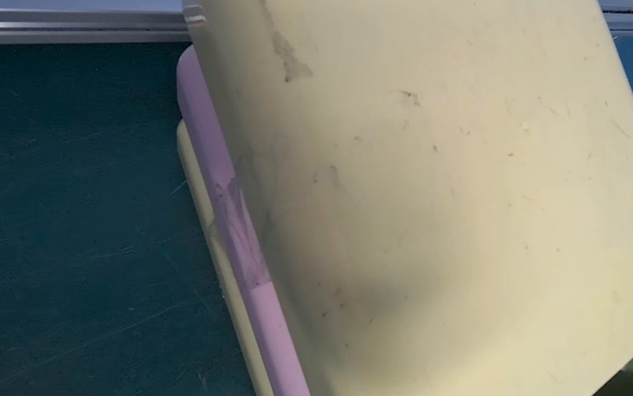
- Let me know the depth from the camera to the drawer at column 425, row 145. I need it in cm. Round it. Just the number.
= 14
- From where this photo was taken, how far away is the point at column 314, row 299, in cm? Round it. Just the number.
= 13
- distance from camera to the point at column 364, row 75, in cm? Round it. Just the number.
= 14
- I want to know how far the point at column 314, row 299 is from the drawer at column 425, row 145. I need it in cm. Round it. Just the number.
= 6
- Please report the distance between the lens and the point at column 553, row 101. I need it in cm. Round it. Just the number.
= 16
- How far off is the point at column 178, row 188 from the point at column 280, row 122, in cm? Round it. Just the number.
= 24
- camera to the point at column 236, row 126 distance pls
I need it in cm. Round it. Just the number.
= 14
